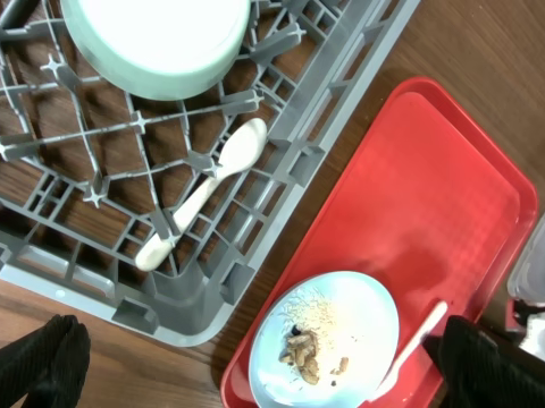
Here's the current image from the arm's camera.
| the spot at pixel x=210, y=81 observed depth | 247 mm. |
| the spot at pixel x=506, y=45 observed depth | 437 mm. |
| additional distance the spot at pixel x=164, y=136 beyond the spot at pixel x=542, y=370 | 244 mm. |
| the spot at pixel x=326, y=83 depth (from camera) | 290 mm. |
| the spot at pixel x=453, y=254 observed depth | 467 mm. |
| the spot at pixel x=485, y=78 camera range | 434 mm. |
| the spot at pixel x=485, y=78–the spot at pixel x=164, y=136 distance | 375 mm. |
